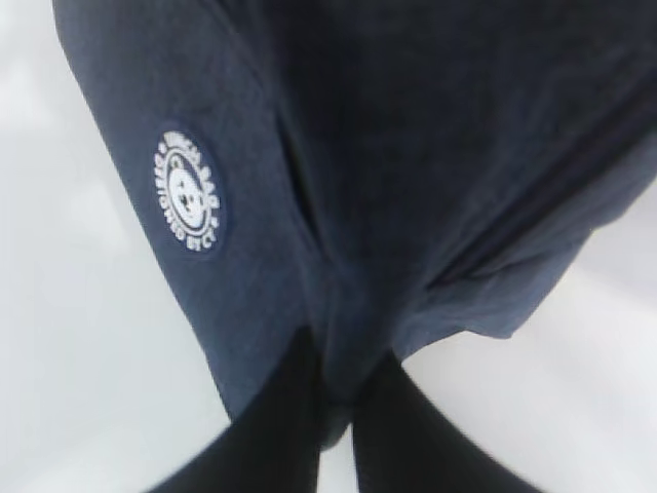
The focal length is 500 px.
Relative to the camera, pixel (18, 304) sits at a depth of 24.9 centimeters.
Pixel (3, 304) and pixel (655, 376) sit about 31.4 centimeters from each other.
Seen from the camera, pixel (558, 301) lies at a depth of 25.1 centimeters.
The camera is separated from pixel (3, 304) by 24.9 centimeters.
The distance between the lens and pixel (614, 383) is 23.8 centimeters.
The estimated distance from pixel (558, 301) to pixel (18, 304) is 26.5 centimeters.
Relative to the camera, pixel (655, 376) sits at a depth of 23.9 centimeters.
